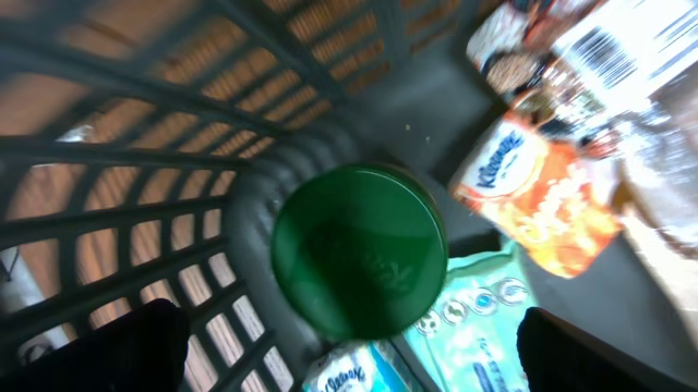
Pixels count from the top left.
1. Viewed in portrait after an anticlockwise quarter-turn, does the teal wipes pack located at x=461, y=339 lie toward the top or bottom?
top
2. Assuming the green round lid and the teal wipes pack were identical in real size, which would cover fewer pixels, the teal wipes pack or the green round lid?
the teal wipes pack
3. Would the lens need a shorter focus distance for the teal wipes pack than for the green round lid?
no
